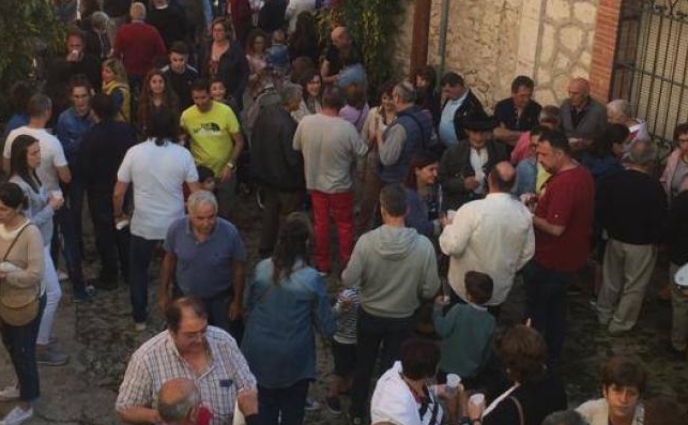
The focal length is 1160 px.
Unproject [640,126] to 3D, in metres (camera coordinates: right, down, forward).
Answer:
(2.59, -0.75, 10.33)

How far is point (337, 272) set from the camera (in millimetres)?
10152

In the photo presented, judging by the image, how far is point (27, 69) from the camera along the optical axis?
14237mm

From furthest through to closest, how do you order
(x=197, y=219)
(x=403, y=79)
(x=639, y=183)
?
(x=403, y=79) > (x=639, y=183) > (x=197, y=219)

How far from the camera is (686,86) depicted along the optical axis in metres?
10.4

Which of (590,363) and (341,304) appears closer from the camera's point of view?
(341,304)

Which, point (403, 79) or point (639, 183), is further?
point (403, 79)

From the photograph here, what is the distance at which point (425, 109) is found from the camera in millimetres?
10405

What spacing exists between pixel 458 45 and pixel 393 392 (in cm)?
763

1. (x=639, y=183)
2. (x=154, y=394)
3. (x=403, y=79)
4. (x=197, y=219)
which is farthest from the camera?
(x=403, y=79)

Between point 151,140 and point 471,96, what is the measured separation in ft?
11.1

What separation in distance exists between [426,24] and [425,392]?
763cm

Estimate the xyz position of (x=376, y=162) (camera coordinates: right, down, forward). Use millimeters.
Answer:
(270, -430, 9916)

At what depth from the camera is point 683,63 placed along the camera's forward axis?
34.3 feet

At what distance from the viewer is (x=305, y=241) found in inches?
267

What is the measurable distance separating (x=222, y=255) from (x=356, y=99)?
3.02 m

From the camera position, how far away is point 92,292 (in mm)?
9531

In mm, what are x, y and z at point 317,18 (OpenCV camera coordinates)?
(-328, -2356, 14045)

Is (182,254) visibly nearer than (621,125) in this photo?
Yes

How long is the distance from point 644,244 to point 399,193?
8.47 feet

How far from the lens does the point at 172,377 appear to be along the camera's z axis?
588 cm

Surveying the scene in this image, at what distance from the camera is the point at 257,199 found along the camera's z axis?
11.7 m

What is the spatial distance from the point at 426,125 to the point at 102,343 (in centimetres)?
323
